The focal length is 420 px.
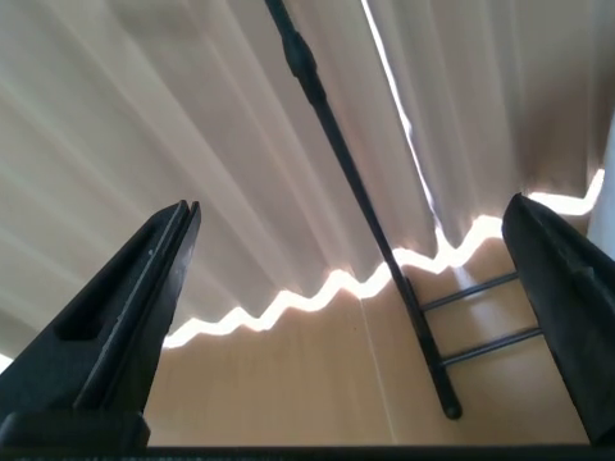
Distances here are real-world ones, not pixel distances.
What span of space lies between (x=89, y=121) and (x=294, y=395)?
85.2 cm

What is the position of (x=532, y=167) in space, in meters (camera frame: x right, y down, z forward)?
(0.575, -0.163, 1.066)

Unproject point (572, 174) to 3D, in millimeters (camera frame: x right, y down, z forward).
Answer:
(699, -148, 1097)

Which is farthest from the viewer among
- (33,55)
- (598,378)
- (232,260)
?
(232,260)

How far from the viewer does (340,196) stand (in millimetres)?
1067

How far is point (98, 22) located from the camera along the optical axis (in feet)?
2.360

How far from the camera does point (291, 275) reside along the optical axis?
125.7 centimetres

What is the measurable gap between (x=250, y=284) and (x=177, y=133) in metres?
0.561

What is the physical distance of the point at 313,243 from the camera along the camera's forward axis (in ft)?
4.025

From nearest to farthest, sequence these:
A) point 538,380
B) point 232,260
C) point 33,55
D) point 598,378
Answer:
1. point 598,378
2. point 33,55
3. point 538,380
4. point 232,260

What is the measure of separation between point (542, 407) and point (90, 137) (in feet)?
3.687

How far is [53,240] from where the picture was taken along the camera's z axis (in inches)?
42.69

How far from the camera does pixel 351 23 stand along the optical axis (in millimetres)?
760

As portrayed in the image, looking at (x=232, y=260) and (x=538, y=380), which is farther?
(x=232, y=260)

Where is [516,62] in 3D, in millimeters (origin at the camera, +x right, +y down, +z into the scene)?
(426, -344, 847)

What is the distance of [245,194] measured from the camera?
3.301 feet

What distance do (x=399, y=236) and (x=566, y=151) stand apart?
477mm

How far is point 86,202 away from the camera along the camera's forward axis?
3.321ft

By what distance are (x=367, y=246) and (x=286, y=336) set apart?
14.87 inches

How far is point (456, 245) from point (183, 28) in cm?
89.6

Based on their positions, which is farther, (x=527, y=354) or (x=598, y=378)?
(x=527, y=354)

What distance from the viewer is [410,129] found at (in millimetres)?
927

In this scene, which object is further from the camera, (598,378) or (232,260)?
(232,260)
